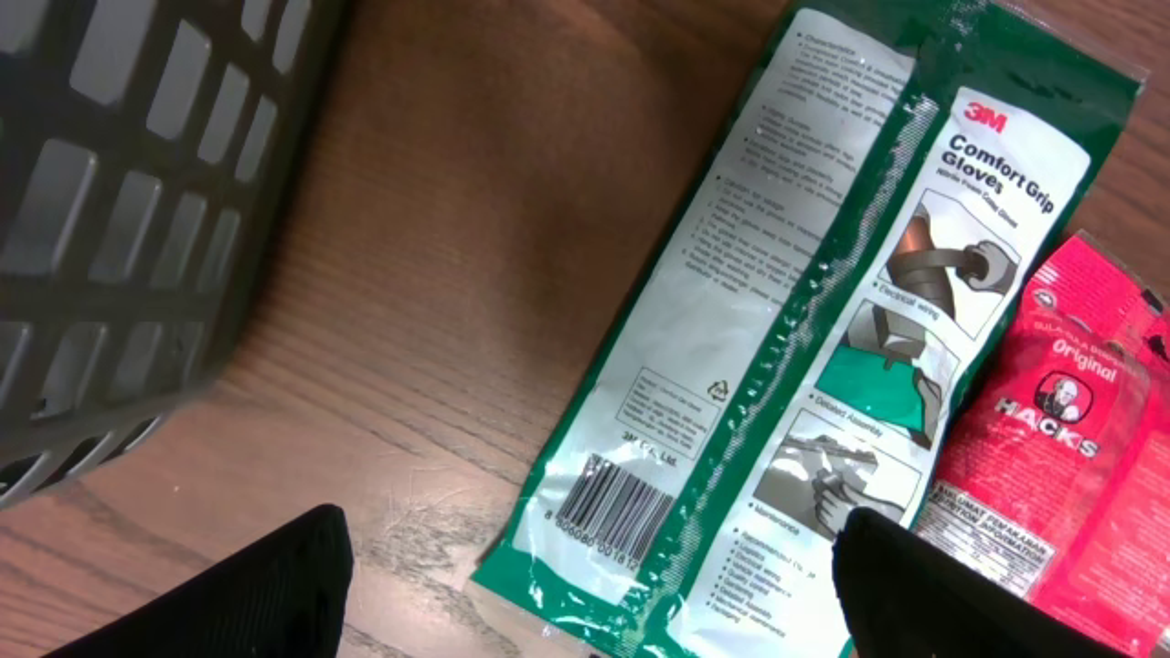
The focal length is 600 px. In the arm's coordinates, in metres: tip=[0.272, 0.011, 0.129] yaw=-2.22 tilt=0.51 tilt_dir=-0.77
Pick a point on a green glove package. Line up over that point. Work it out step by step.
Green glove package: at (927, 121)
Going straight down, the gripper lands at: (558, 440)
Error right in the image ≈ 0.137 m
Error up in the image ≈ 0.122 m
Image right, in the arm's axes = (cos(yaw), sin(yaw)) = (cos(-2.22), sin(-2.22)) = (-0.605, -0.797)
Image up, in the arm's axes = (-sin(yaw), cos(yaw)) = (0.797, -0.605)
Move = error right × image right + error up × image up = 0.137 × (-0.605, -0.797) + 0.122 × (0.797, -0.605) = (0.014, -0.183) m
Goal = tip + move = (0.272, 0.011) + (0.014, -0.183) = (0.286, -0.172) m
Length of the move = √(0.014² + (-0.183)²) = 0.184 m
Already lined up (within 0.02 m)? 0.184 ≥ 0.02, so no
